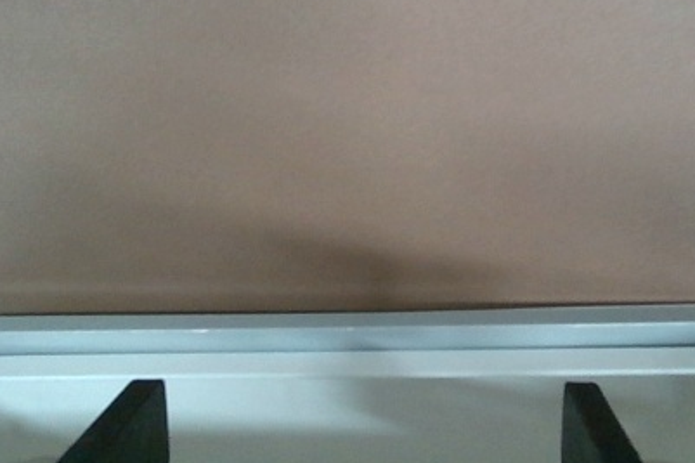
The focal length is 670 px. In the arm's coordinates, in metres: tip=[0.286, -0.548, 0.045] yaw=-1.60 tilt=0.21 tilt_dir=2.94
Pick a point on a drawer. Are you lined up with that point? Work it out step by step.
Drawer: at (368, 340)
Going straight down, the gripper lands at: (365, 419)
Offset right in the image ≈ -0.003 m
Offset up in the image ≈ -0.002 m
Image right, in the arm's axes = (cos(yaw), sin(yaw)) = (cos(-1.60), sin(-1.60)) = (-0.029, -1.000)
Image up, in the arm's axes = (-sin(yaw), cos(yaw)) = (1.000, -0.029)
Move = offset right * image right + offset up * image up = -0.003 * (-0.029, -1.000) + (-0.002) * (1.000, -0.029) = (-0.002, 0.003) m
Target = tip + move = (0.286, -0.548) + (-0.002, 0.003) = (0.284, -0.545) m
Length of the move = sqrt((-0.002)^2 + 0.003^2) = 0.004 m
Lined up (within 0.02 m)? 0.004 < 0.02, so yes
